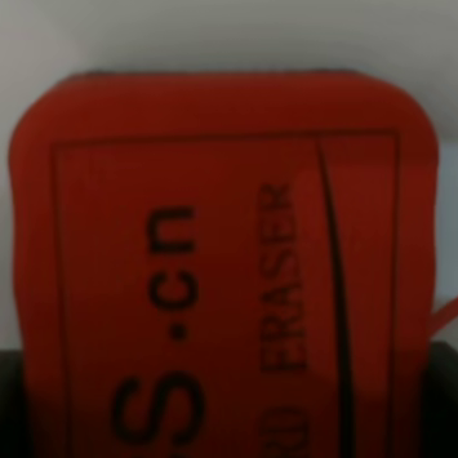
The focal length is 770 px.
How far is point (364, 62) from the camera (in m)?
0.12
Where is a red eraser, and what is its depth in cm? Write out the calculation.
Pixel: (226, 229)
Opposite edges: (16, 283), (432, 283)
Span in pixels = 432 - 16 = 416 px
Actual span ≈ 5.4 cm
Depth = focal length × actual span / span in pixels = 770 × 5.4 / 416 = 10.0 cm
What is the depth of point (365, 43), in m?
0.12
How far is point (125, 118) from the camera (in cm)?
9.6
